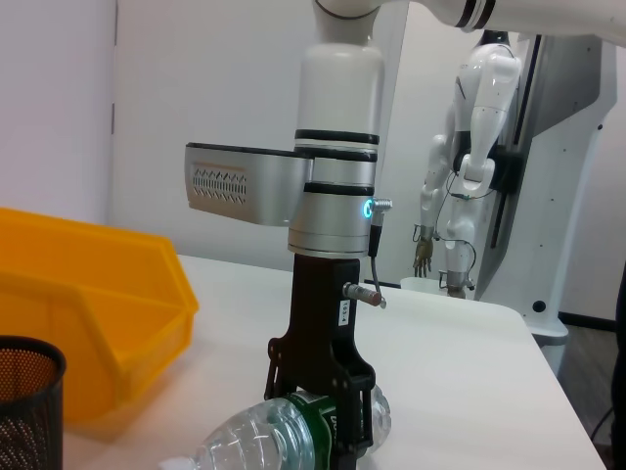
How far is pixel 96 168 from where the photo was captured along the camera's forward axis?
854 millimetres

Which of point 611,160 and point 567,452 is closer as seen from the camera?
point 567,452

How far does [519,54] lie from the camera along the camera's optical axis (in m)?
2.067

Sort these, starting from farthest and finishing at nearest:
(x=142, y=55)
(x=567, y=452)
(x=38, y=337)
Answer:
(x=142, y=55), (x=567, y=452), (x=38, y=337)

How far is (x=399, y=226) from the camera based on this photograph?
284.8 cm

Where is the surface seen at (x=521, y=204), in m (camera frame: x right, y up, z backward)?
(0.746, 0.116, -2.076)

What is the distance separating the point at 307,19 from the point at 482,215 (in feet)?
4.805

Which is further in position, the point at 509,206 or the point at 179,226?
the point at 509,206

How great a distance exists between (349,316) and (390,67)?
1.692 ft

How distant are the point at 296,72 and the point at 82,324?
1.748 feet

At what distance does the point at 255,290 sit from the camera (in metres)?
0.780

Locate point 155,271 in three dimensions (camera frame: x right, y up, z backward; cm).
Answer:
(-13.8, -3.1, -54.5)

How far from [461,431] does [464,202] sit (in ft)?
4.947

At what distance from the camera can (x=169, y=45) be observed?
2.761 feet

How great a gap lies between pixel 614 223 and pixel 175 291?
2.772 meters

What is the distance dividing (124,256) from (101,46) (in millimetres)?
387

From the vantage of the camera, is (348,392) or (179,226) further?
(179,226)

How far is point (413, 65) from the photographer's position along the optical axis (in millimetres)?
2644

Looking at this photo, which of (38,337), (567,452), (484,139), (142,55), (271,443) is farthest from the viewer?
(484,139)

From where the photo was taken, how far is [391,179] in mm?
2805

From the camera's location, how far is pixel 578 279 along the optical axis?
115.15 inches

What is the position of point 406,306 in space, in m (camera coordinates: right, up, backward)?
(0.132, -0.091, -0.784)

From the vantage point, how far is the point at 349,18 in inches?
15.79
